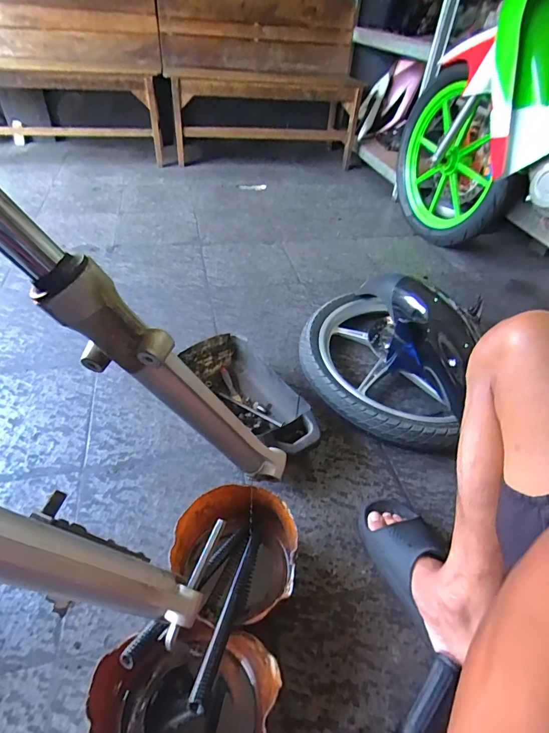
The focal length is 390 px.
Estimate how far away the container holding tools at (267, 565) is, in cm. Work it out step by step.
Edge pixels: (240, 485), (241, 626)
True size: about 21.7 cm
Size in pixels = sqrt((241 - 240)^2 + (626 - 485)^2) = 141 px
Depth = focal length * true size / size in pixels = 390 * 21.7 / 141 = 60.0 cm
